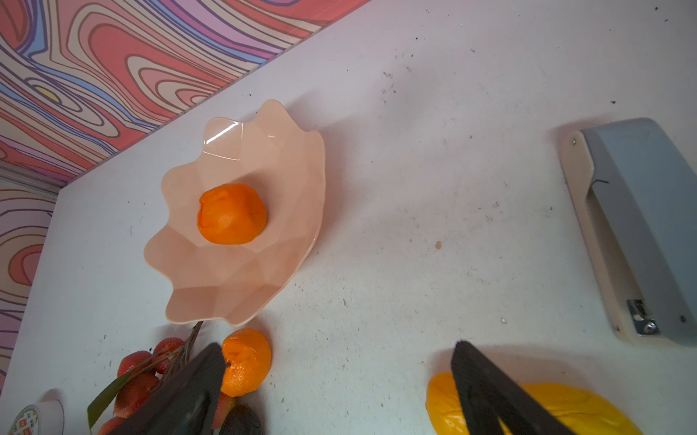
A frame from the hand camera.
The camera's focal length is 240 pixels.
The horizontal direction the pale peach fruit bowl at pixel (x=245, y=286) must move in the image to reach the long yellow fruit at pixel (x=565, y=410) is right.
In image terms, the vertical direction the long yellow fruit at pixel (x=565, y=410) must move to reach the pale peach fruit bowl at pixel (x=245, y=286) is up.
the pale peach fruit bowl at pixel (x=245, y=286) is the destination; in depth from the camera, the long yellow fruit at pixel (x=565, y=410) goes farther
